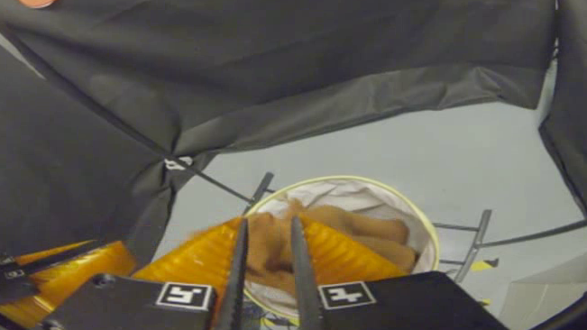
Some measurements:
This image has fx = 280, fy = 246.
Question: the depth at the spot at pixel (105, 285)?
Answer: Roughly 6.4 centimetres from the viewpoint.

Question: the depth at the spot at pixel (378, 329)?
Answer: Roughly 5.8 centimetres from the viewpoint.

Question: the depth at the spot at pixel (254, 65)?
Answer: Roughly 91.9 centimetres from the viewpoint.

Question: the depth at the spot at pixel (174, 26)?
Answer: Roughly 68.7 centimetres from the viewpoint.

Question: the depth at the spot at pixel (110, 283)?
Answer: Roughly 6.6 centimetres from the viewpoint.

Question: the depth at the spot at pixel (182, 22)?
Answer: Roughly 67.5 centimetres from the viewpoint.

